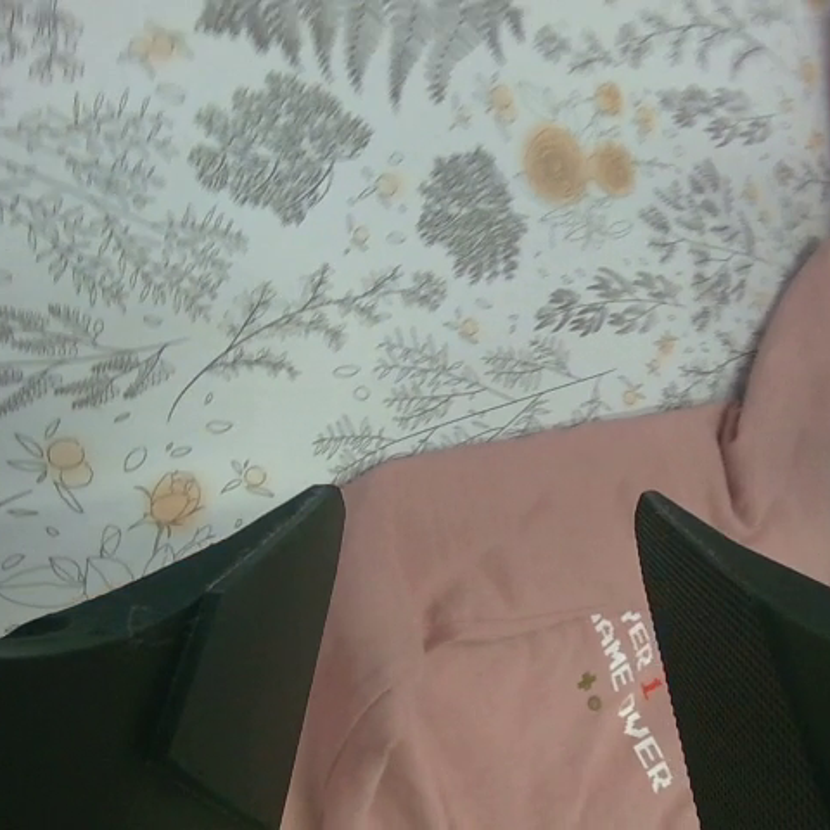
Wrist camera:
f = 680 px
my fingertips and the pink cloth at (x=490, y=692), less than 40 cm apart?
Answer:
Yep
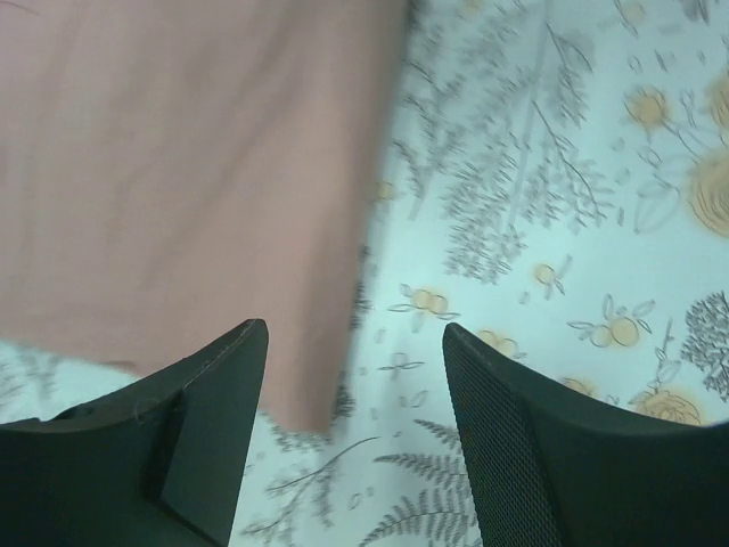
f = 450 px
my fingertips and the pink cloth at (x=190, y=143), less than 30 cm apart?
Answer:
Yep
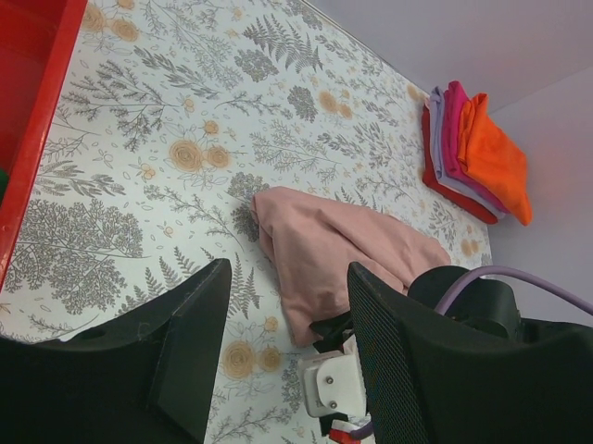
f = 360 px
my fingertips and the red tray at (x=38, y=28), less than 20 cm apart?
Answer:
Nope
